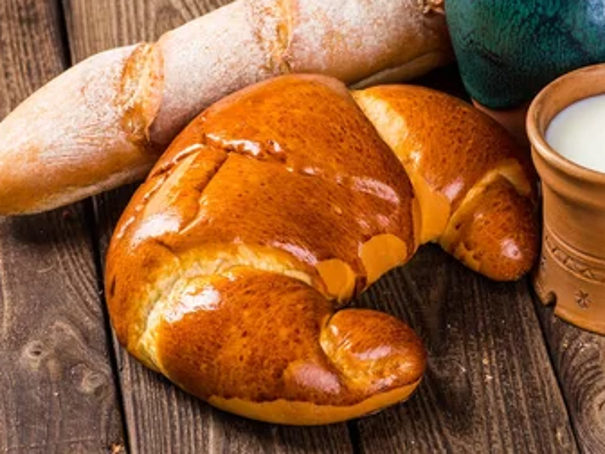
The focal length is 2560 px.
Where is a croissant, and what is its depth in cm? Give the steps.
Position in the image: (310, 240)
Endpoints: (119, 341), (512, 139)
Span in the image = sqrt((512 - 119)^2 + (341 - 139)^2) = 442 px
Physical span: about 19.1 cm
Depth = focal length * physical span / span in the image = 2560 * 19.1 / 442 = 110.6 cm
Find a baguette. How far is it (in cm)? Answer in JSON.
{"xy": [213, 65], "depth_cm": 121.0}
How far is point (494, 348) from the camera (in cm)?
113.5
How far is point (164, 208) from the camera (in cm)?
110.7
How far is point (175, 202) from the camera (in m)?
1.107
